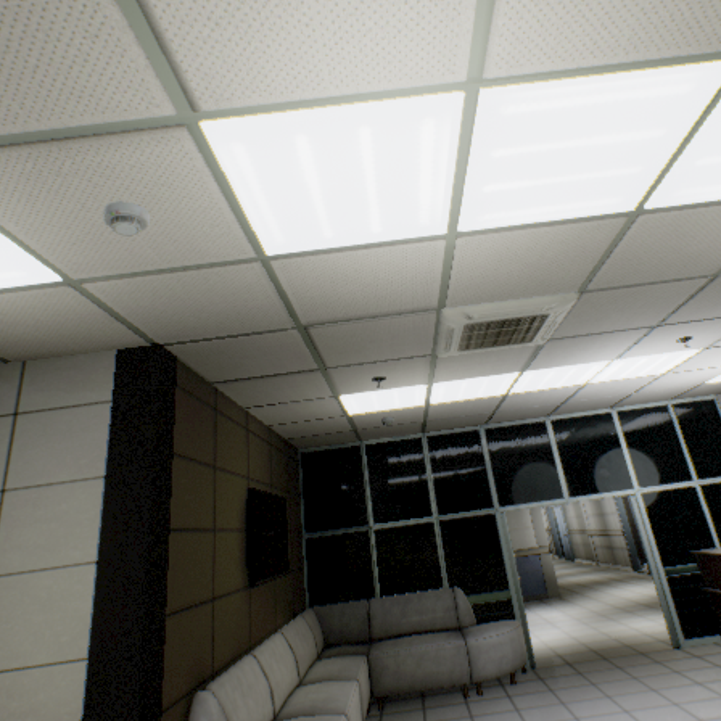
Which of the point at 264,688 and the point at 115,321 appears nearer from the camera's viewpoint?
the point at 115,321

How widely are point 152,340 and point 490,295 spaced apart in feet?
7.67

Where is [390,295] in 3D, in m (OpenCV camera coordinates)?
(0.20, -0.44, 3.29)

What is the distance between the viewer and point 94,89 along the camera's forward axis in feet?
5.27

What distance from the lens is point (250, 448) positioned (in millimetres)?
5770

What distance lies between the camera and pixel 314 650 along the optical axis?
6.66m

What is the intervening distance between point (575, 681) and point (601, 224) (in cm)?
610

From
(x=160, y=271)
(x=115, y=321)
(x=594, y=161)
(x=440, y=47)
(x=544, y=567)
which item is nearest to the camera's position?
(x=440, y=47)

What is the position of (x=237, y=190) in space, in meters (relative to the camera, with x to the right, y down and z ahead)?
(-0.51, -0.73, 2.15)

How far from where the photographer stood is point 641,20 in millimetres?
1488

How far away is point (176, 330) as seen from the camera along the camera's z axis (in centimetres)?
349

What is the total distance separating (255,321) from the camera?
3466 millimetres

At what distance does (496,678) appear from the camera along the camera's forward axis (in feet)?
23.4

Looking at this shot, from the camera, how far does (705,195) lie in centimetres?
249

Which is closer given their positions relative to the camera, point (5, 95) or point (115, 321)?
point (5, 95)

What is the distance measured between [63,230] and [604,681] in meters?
7.24

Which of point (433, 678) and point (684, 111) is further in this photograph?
point (433, 678)

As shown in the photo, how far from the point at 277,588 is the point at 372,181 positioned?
5.44m

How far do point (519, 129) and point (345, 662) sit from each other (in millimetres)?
6152

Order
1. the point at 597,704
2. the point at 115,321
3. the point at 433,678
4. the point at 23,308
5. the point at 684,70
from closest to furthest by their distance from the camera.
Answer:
the point at 684,70 → the point at 23,308 → the point at 115,321 → the point at 597,704 → the point at 433,678

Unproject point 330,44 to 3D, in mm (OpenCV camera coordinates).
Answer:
(-90, -981, 1504)

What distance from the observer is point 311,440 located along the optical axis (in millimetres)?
7806

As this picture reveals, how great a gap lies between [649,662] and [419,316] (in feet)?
20.0
